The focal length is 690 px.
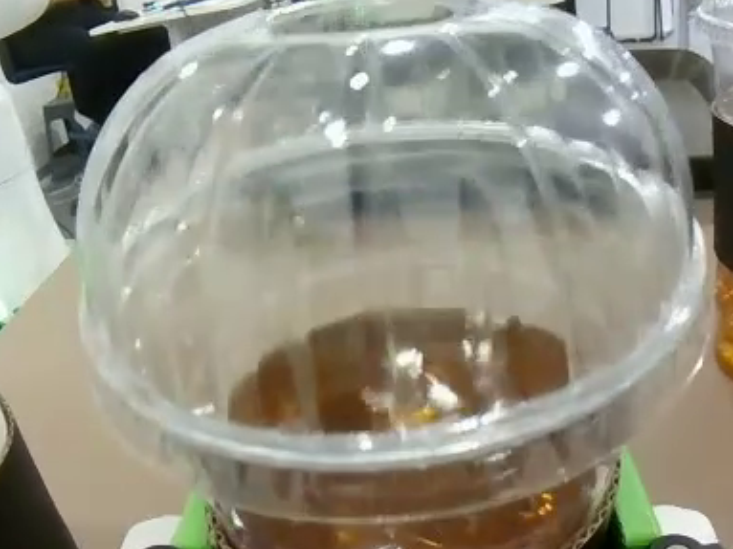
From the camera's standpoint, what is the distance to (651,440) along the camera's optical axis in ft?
0.800

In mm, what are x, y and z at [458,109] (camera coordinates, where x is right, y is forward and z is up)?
(11, 82, 20)

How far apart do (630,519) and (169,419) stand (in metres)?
0.074

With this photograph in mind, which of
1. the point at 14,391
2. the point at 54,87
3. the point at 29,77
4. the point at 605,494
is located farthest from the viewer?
the point at 54,87

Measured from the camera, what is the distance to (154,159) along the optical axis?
9.1cm

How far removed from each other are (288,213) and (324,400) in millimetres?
23

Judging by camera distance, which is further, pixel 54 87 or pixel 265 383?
pixel 54 87

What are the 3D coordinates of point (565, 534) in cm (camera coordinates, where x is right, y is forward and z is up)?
(2.9, 9.4, -3.8)

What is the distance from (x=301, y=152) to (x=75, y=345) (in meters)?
0.333

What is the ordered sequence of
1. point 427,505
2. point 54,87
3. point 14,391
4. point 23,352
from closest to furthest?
1. point 427,505
2. point 14,391
3. point 23,352
4. point 54,87

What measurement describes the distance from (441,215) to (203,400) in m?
0.037

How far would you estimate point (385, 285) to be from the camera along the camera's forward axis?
0.083 metres

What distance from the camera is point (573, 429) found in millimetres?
79

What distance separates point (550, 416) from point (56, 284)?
0.433 meters

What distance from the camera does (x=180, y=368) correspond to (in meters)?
0.086

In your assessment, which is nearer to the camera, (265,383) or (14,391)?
(265,383)

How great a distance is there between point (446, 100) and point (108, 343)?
55 mm

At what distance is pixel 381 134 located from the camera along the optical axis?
0.082 meters

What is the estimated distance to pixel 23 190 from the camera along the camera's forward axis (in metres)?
0.667

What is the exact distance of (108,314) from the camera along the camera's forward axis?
9.0 centimetres

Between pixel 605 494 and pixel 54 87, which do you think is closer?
pixel 605 494

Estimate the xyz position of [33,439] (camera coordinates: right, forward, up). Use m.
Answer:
(-0.161, 0.302, -0.079)

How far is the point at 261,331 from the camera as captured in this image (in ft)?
0.277
